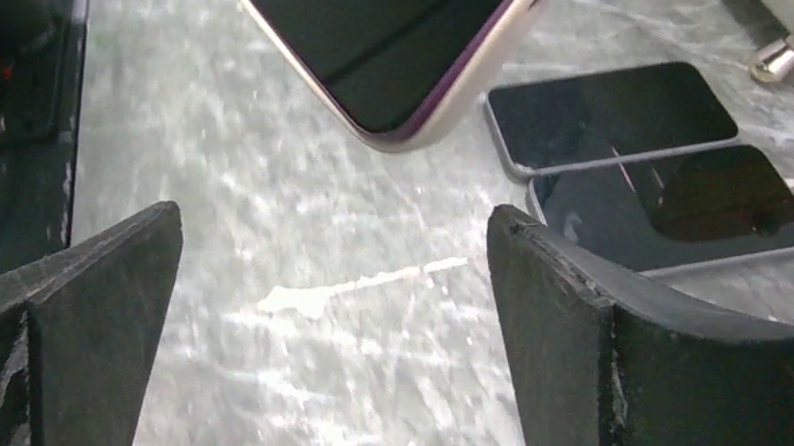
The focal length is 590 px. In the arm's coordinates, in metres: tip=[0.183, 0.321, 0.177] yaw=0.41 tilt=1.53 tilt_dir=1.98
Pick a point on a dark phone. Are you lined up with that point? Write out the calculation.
Dark phone: pixel (673, 213)
Spot straight below the gripper: (353, 394)
Error right in the image ≈ 0.180 m
Error up in the image ≈ 0.093 m
Image right, in the arm's axes = (cos(yaw), sin(yaw)) = (cos(0.41), sin(0.41)) = (0.917, 0.399)
Image up, in the arm's axes = (-sin(yaw), cos(yaw)) = (-0.399, 0.917)
Move = error right · image right + error up · image up = 0.180 · (0.917, 0.399) + 0.093 · (-0.399, 0.917) = (0.128, 0.157) m
Goal = tip + move = (0.183, 0.321) + (0.128, 0.157) = (0.311, 0.478) m
Distance to move = √(0.128² + 0.157²) = 0.203 m
Lined up (within 0.02 m)? 0.203 ≥ 0.02, so no
